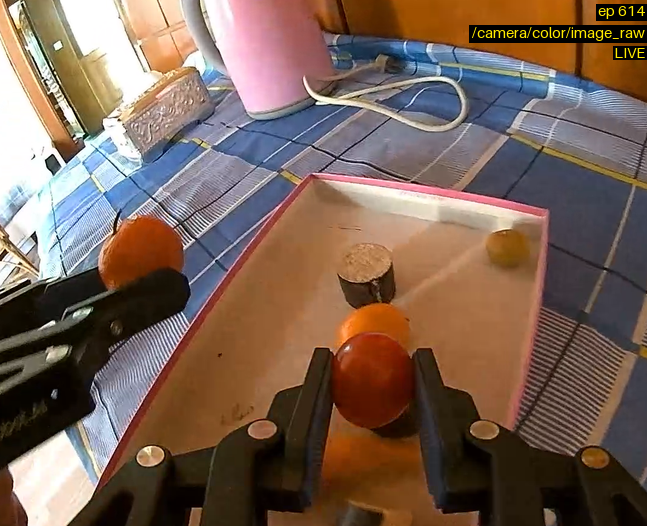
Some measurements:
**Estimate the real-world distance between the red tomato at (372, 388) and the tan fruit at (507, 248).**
Looks like 15.6 cm.

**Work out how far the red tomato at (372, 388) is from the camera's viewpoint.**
Its depth is about 10.5 cm.

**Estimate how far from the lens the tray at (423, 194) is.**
Looks like 25.9 cm.

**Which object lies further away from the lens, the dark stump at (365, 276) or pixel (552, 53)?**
Pixel (552, 53) is the farther one.

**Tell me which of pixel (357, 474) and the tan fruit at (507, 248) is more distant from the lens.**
Farther: the tan fruit at (507, 248)

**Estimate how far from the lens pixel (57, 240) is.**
47.5 cm, roughly.

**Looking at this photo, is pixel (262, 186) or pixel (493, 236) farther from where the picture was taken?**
Probably pixel (262, 186).

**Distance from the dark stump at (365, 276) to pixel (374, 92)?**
32.2 cm

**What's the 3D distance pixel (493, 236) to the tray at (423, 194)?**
Straight line: 6.1 cm.

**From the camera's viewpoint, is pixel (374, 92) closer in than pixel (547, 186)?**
No

